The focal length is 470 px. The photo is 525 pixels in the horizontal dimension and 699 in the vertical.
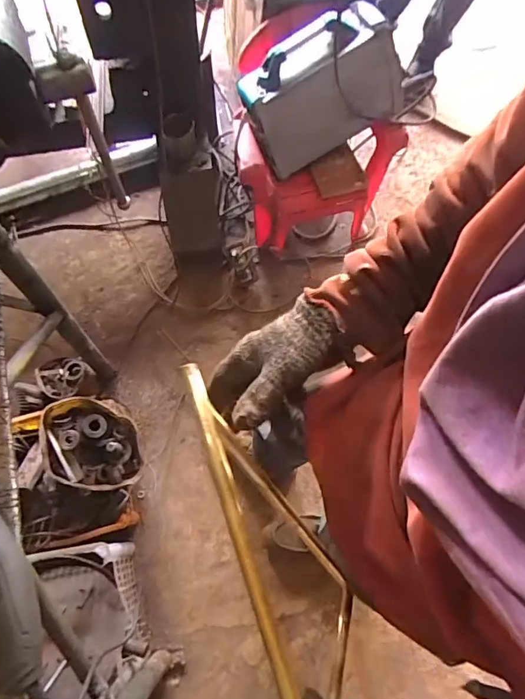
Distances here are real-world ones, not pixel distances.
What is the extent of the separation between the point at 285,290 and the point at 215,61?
90.3 cm

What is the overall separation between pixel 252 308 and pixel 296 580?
75.9 cm

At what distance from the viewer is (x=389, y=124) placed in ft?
4.35

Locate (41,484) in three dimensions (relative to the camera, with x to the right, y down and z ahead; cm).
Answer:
(-52.4, 31.9, 102.9)

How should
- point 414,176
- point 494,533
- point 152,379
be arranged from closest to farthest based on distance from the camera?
1. point 494,533
2. point 152,379
3. point 414,176

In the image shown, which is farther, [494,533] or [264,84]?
[264,84]

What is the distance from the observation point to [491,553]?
224mm

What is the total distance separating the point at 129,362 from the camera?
1.32m

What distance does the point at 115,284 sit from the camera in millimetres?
1399

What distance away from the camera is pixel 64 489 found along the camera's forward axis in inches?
41.05

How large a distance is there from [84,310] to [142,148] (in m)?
0.47

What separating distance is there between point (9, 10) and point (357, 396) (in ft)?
1.51

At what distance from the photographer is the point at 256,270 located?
4.614 feet

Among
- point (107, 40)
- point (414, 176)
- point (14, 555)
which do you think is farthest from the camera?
point (414, 176)

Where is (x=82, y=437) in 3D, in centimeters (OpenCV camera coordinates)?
(-44.2, 21.5, 108.3)

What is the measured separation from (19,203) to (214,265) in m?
0.61

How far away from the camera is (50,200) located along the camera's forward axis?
1.40 metres

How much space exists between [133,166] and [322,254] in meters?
0.61

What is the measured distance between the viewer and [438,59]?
1703 millimetres

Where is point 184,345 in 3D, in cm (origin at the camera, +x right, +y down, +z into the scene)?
(-24.2, -0.8, 140.4)

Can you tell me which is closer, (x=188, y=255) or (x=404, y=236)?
(x=404, y=236)

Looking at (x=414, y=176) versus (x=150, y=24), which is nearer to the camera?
(x=150, y=24)

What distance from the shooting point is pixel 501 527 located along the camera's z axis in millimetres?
235
